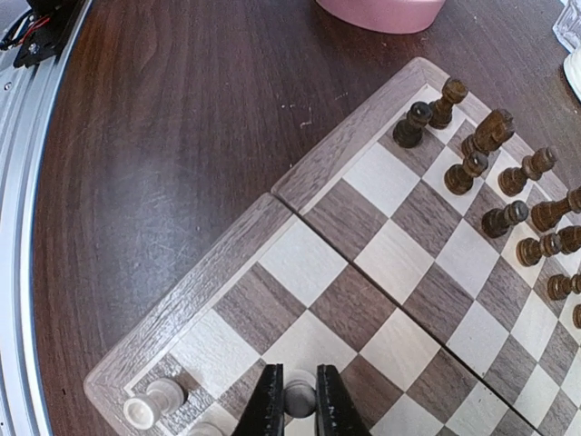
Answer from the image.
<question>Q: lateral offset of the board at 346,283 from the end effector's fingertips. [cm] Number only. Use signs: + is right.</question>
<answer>+2.1</answer>
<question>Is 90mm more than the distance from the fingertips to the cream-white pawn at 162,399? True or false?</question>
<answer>true</answer>
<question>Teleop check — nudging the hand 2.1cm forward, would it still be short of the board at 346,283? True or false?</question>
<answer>true</answer>
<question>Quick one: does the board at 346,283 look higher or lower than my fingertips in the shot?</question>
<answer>higher</answer>
